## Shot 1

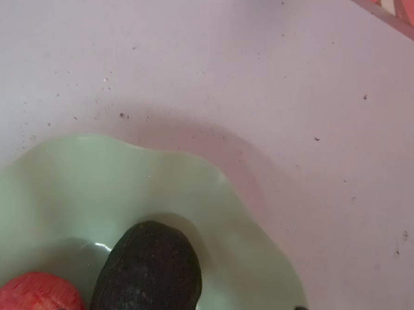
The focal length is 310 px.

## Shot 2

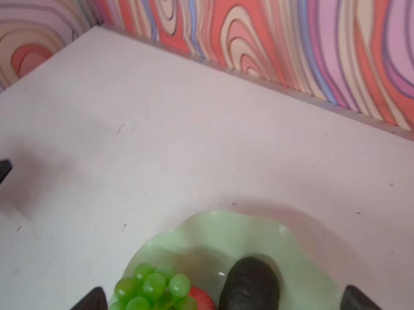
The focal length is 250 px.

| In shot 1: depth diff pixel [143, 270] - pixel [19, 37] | -6 cm. |
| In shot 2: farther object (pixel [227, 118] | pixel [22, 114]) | Pixel [22, 114]. |
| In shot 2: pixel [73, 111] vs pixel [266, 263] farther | Pixel [73, 111]. |
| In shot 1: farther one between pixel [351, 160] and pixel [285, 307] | Pixel [351, 160]. |
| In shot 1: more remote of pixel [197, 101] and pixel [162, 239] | Pixel [197, 101]. |
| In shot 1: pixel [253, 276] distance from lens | 18 cm. |
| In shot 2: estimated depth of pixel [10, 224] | 37 cm. |
